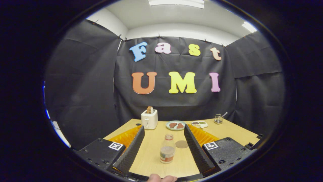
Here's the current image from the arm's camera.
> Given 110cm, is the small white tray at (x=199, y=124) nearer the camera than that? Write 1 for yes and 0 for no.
1
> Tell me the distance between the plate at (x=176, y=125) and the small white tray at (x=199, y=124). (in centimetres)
About 23.6cm apart.
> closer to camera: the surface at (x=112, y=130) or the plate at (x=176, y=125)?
That would be the plate at (x=176, y=125).
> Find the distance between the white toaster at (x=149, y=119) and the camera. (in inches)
Maybe 25.4in.
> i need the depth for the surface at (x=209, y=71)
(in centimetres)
99.1cm or so.
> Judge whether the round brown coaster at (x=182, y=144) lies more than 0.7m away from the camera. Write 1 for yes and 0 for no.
0
